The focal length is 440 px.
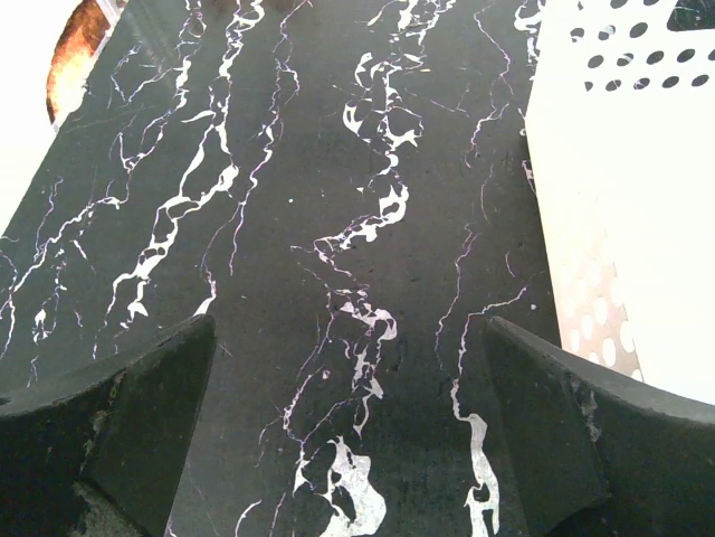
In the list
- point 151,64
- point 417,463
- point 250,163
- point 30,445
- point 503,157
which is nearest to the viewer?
point 30,445

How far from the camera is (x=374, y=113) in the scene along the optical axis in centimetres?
28.5

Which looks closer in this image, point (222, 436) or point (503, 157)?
point (222, 436)

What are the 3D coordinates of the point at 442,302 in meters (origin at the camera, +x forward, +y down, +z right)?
(0.218, 0.015, 0.047)

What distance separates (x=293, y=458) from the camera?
19.2 cm

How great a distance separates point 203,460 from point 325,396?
0.06 meters

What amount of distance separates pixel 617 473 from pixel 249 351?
17.3 cm

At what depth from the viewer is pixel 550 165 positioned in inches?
8.25

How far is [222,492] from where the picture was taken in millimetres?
189

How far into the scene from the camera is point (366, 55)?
0.31 metres

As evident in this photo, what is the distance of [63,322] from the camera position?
239 mm

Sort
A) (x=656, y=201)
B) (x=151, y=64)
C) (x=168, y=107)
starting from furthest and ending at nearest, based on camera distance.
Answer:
(x=151, y=64) > (x=168, y=107) > (x=656, y=201)

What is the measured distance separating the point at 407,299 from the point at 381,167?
3.46 inches

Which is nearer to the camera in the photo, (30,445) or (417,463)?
(30,445)

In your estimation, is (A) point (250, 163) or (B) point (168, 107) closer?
(A) point (250, 163)

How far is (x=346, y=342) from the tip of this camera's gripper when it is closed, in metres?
0.07

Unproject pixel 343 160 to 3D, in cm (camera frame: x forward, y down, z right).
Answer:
(26.9, -6.9, -0.3)

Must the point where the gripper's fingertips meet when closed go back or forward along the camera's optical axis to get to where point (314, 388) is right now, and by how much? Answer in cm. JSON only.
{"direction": "forward", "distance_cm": 5.7}

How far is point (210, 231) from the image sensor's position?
0.840 feet

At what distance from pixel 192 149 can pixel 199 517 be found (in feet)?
0.71

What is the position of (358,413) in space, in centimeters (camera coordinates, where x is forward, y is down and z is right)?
(19.8, 6.4, 0.4)

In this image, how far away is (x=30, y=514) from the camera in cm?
6.9

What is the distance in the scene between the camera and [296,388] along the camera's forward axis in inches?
8.14

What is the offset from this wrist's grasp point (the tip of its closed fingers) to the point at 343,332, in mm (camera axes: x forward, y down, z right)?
(68, 11, -2)

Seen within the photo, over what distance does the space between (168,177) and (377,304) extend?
16.3 centimetres

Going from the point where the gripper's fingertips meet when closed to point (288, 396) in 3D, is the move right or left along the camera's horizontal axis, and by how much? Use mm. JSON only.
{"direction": "left", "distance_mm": 28}

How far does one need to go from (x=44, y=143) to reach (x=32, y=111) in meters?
0.03
